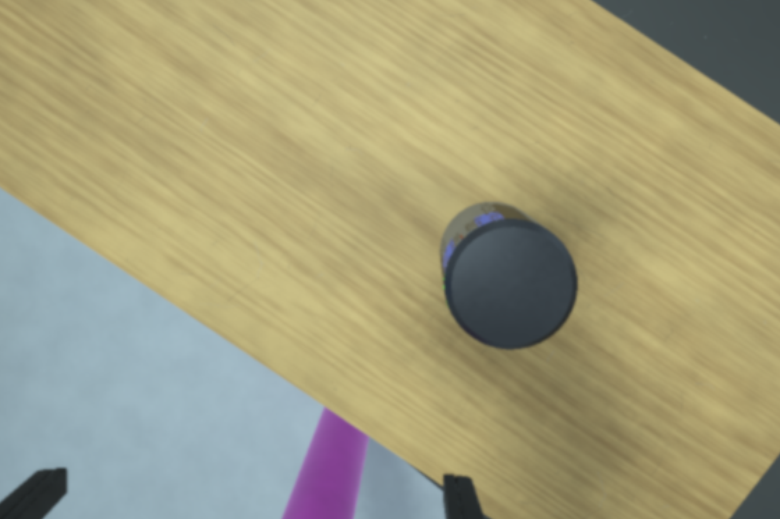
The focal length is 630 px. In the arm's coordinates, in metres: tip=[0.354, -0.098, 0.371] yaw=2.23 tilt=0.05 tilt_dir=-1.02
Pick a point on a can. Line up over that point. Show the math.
Can: pixel (506, 276)
Spot straight below the gripper: (378, 234)
Gap right in the image ≈ 0.078 m
Gap up in the image ≈ -0.005 m
Image right, in the arm's axes = (cos(yaw), sin(yaw)) = (cos(2.23), sin(2.23)) = (-0.612, 0.790)
Image up, in the arm's axes = (-sin(yaw), cos(yaw)) = (-0.790, -0.612)
Move = gap right · image right + gap up · image up = 0.078 · (-0.612, 0.790) + (-0.005) · (-0.790, -0.612) = (-0.044, 0.065) m
New position = tip + move = (0.354, -0.098) + (-0.044, 0.065) = (0.310, -0.033) m
Distance to move = √((-0.044)² + 0.065²) = 0.078 m
Lined up already (within 0.02 m)? 0.078 ≥ 0.02, so no
